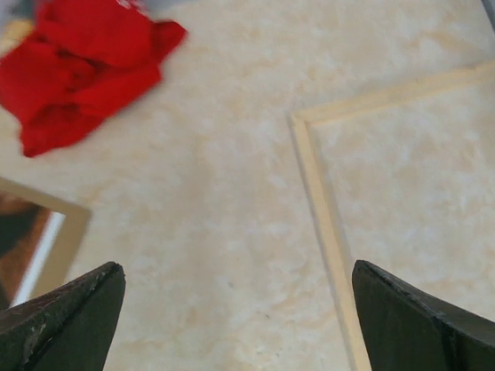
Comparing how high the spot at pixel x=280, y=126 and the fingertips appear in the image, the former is higher.
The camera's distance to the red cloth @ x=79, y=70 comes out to 19.0 in.
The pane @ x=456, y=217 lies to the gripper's right.
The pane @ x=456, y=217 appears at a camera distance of 16.7 in.
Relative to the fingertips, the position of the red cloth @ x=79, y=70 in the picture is higher.
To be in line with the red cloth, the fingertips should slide 8.2 in to the left.
